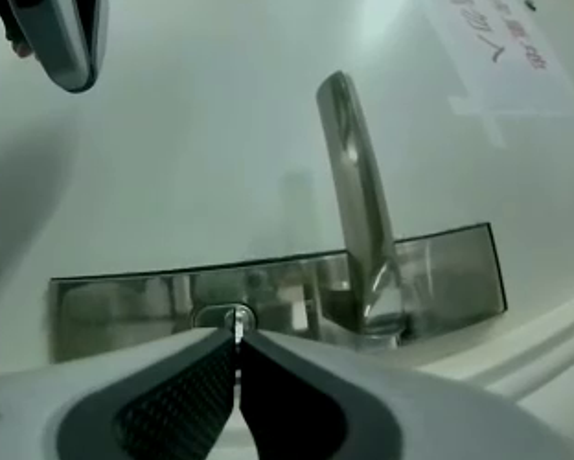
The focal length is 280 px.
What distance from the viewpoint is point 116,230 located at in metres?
0.169

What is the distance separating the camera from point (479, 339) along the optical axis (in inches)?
6.84

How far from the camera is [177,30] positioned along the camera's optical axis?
20.5 centimetres

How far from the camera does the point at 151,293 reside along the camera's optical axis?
0.160m

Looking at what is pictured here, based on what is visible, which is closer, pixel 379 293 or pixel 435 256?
pixel 379 293

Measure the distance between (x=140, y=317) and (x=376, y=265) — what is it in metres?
0.138

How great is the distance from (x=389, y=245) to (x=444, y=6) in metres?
0.325

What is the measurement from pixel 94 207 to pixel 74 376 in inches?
5.84

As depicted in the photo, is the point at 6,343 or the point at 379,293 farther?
the point at 6,343

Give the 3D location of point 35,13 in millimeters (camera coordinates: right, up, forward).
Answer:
(-141, 121, 88)

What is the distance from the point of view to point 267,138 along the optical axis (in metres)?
0.193

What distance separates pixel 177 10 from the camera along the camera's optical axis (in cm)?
21.0

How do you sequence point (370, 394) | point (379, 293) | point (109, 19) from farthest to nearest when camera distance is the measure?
point (109, 19)
point (379, 293)
point (370, 394)

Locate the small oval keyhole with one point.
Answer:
(234,322)

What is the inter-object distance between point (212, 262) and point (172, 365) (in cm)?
9.9

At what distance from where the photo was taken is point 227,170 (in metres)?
0.185

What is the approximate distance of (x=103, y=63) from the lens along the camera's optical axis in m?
0.192

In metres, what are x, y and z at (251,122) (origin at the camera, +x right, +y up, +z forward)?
(-0.026, 0.080, 0.194)
